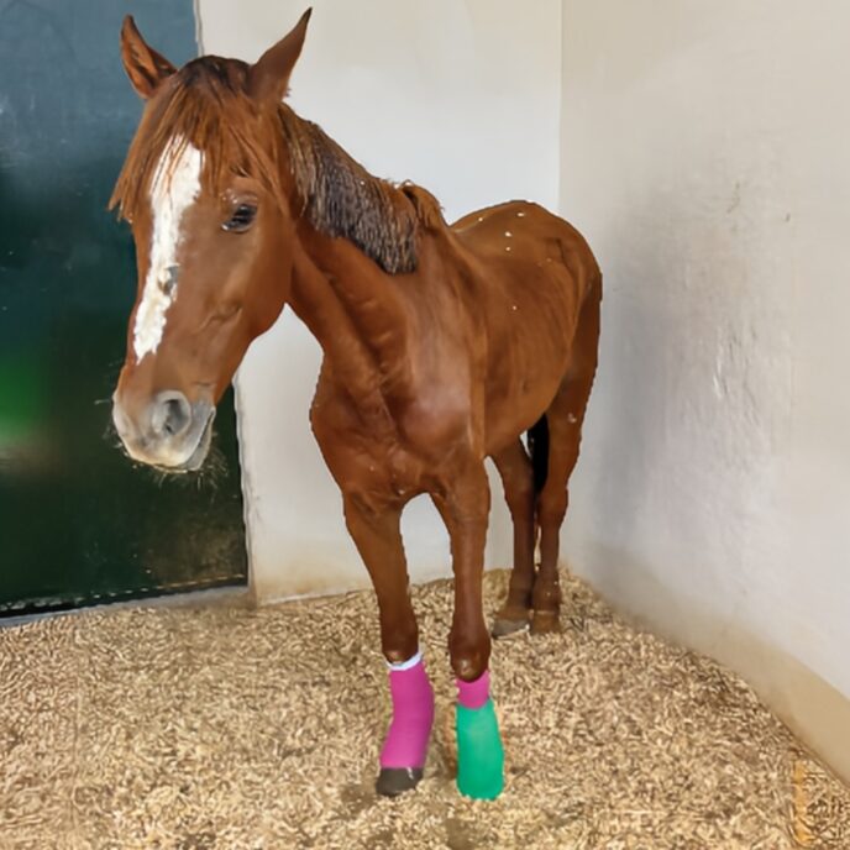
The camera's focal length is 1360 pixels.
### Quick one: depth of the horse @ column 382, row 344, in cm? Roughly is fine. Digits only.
322

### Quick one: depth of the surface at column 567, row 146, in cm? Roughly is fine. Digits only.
455

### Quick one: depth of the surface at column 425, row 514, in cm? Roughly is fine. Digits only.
481

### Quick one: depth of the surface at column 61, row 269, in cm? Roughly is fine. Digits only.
428

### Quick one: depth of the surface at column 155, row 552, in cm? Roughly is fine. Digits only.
465

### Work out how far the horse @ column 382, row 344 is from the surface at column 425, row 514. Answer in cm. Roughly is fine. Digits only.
167

